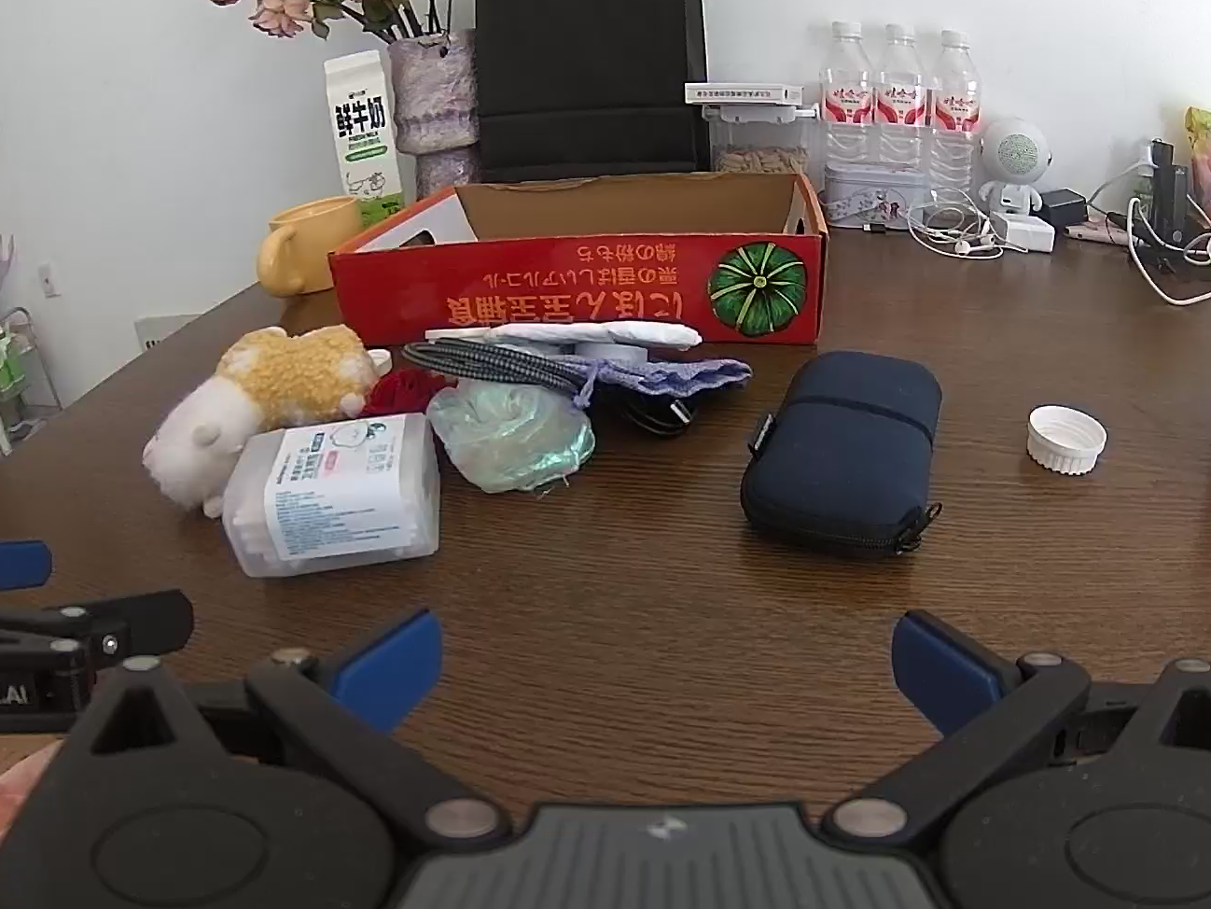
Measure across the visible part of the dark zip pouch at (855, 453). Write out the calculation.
Real span ≈ 7.3 cm
Opposite edges: (754, 437), (929, 466)
Span in the image = √((929 − 754)² + (466 − 437)²) = 177 px
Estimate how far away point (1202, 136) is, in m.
0.597
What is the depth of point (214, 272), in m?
1.038
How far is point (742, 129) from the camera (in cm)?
68.0
